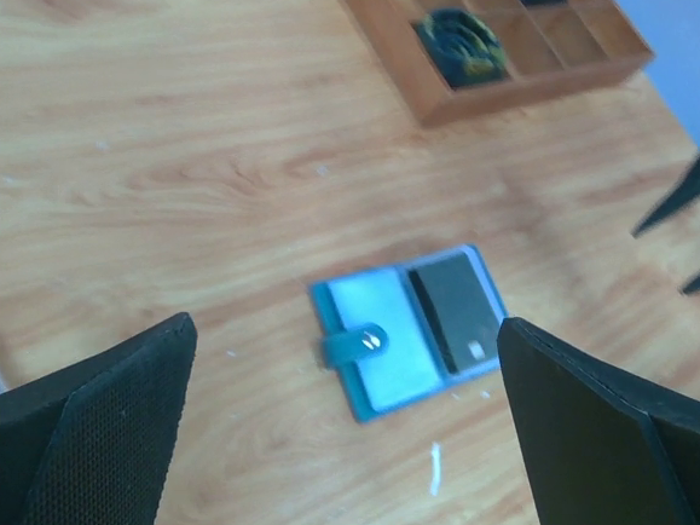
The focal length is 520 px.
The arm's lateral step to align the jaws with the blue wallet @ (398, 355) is 3 centimetres to the right.
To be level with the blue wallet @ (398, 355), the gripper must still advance 11 centimetres.
